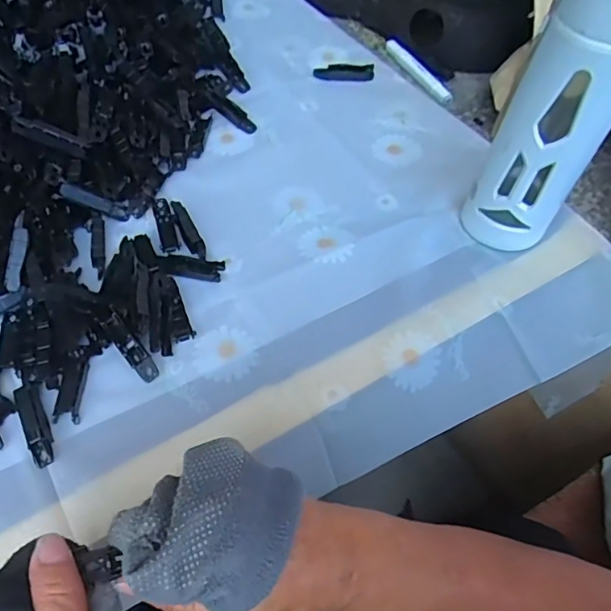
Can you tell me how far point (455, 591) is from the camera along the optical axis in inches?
10.59

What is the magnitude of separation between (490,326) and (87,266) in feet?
1.099

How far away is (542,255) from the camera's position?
0.492 metres

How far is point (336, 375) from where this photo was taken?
0.399m

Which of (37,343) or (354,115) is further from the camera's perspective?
(354,115)

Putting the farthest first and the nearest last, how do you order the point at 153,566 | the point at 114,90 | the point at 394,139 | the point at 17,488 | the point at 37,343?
1. the point at 394,139
2. the point at 114,90
3. the point at 37,343
4. the point at 17,488
5. the point at 153,566

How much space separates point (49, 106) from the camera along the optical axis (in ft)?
1.602

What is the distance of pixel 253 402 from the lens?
38.1cm

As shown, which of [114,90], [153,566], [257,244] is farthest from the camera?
[114,90]

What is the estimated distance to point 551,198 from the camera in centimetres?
46.4

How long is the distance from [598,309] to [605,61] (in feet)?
0.630

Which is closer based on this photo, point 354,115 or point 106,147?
point 106,147

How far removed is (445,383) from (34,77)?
462 mm

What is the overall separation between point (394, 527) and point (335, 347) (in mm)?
157

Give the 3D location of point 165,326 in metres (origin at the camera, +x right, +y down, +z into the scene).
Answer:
(-0.108, 0.016, 0.401)

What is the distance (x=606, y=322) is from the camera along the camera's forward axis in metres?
0.458

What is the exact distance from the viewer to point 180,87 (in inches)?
22.14

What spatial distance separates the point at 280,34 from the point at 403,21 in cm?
24.2

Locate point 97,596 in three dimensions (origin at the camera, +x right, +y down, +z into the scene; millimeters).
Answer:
(-101, 140, 234)

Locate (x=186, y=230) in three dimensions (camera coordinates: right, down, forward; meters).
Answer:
(-0.103, -0.062, 0.463)

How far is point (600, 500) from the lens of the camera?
1.648 ft

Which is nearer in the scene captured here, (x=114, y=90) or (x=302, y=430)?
(x=302, y=430)

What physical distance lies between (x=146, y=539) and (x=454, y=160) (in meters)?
0.469
